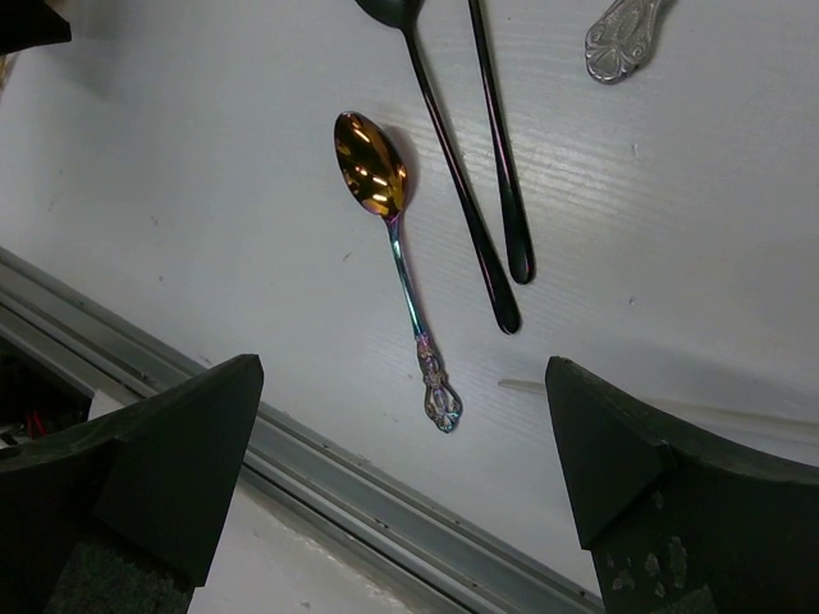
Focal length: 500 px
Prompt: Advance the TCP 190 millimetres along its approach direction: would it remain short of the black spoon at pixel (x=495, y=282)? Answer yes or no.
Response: no

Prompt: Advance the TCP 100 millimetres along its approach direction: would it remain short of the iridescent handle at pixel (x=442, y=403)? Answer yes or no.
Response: no

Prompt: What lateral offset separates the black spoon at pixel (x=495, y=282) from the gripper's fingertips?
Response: The left-right offset of the black spoon at pixel (x=495, y=282) with respect to the end effector is 4.0 centimetres to the right.

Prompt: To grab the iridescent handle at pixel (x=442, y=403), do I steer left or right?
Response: Horizontally, the iridescent handle at pixel (x=442, y=403) is offset from the gripper to the right.

